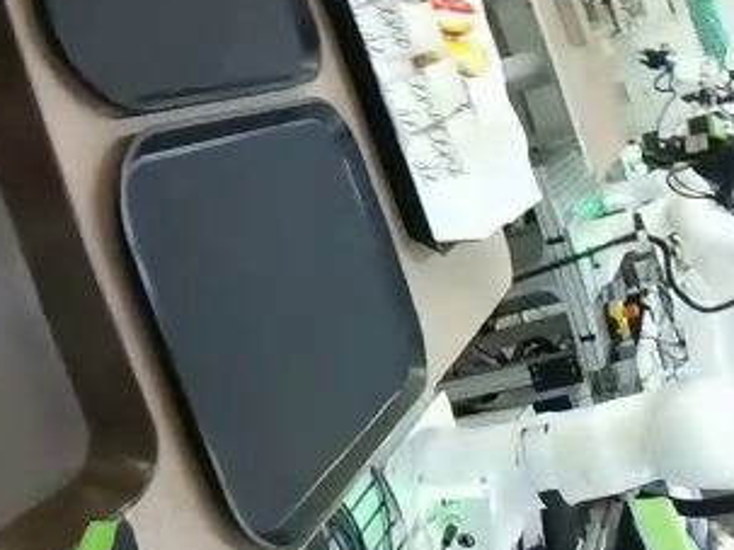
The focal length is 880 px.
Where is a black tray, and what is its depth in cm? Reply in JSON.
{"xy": [253, 224], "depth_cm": 58.9}
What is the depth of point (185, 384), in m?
0.469
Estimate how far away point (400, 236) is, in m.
0.819
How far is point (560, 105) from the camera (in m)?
2.772
